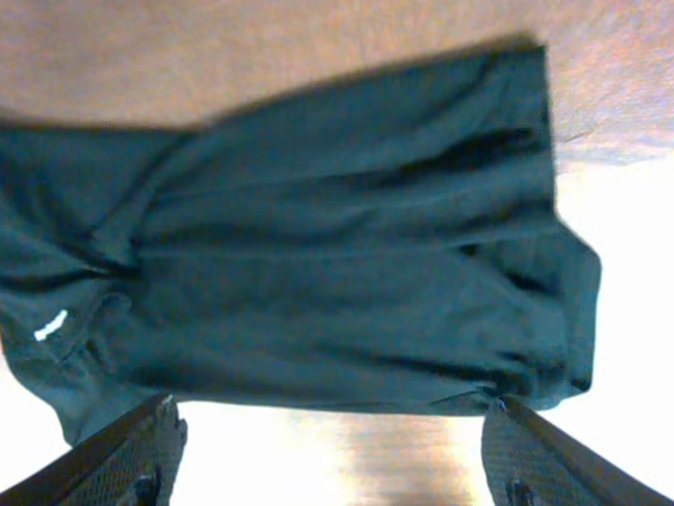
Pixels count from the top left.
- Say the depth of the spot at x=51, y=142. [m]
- Approximately 0.417 metres.
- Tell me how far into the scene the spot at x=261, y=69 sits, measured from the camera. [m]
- Roughly 0.361 metres.
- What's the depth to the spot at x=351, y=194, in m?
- The spot at x=351, y=194 sits about 0.347 metres away.
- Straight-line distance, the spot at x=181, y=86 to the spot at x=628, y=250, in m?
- 0.374 metres or so.
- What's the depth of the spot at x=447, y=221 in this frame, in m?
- I'd say 0.340 metres.
